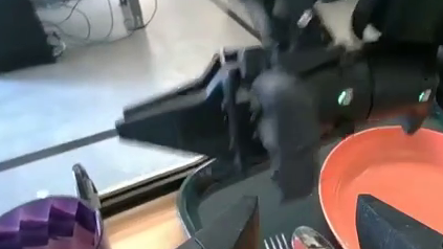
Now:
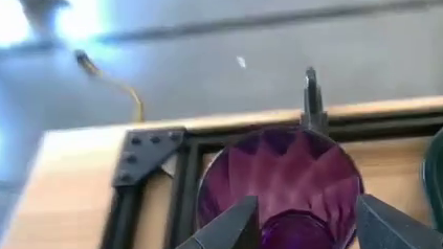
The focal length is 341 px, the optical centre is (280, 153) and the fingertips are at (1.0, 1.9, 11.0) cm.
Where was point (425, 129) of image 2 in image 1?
[172, 186]
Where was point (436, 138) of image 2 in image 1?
[181, 190]
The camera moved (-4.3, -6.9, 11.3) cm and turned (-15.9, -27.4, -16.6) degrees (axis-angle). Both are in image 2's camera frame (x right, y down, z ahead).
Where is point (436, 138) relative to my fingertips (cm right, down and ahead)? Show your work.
In image 1: (181, 190)
Lens distortion: small
With the camera's turn undone = (181, 190) rotated by (15.9, 27.4, 16.6) degrees = (354, 89)
Parallax in x = 354 - 436 = -82 px
Pixels from centre = 354 - 280 = 74 px
Depth = (focal length × move right - pixels from centre × move ahead) / parallax = (341 × (-4.3) - 74 × 11.3) / (-82) = (-1466.3 - 836.2) / (-82) = -2302.5 / (-82) = 28.1 cm
Right of the camera = (x - centre x) × depth / focal length = (436 - 280) × 28.1 / 341 = 12.9 cm
Down from the camera = (y - centre y) × depth / focal length = (138 - 153) × 28.1 / 341 = -1.2 cm
Offset = (right, down, depth) - fingertips = (12.9, -1.2, 28.1) - (1.0, 1.9, 11.0) = (11.9, -3.1, 17.1) cm
Between the fingers? no
